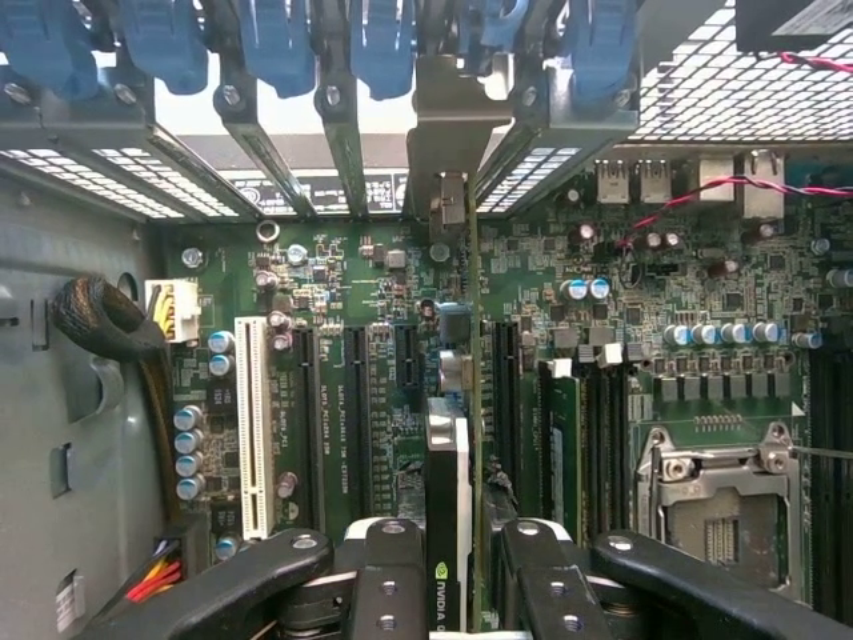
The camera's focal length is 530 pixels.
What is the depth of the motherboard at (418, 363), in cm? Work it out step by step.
Actual span ≈ 27.4 cm
Endpoints: (174, 346), (808, 391)
Span in the image = √((808 - 174)² + (391 - 346)²) = 636 px
Distance from the camera = focal length × actual span / span in the image = 530 × 27.4 / 636 = 22.8 cm
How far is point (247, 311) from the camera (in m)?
0.213
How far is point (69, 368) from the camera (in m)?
0.157
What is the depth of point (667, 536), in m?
0.225
